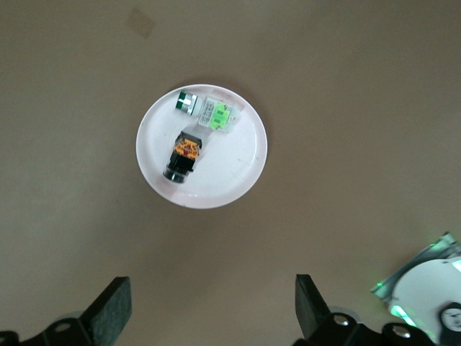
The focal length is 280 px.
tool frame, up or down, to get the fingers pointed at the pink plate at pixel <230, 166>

Up.

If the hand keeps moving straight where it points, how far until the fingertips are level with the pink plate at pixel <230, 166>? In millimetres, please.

270 mm.

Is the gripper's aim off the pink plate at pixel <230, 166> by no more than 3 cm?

No.

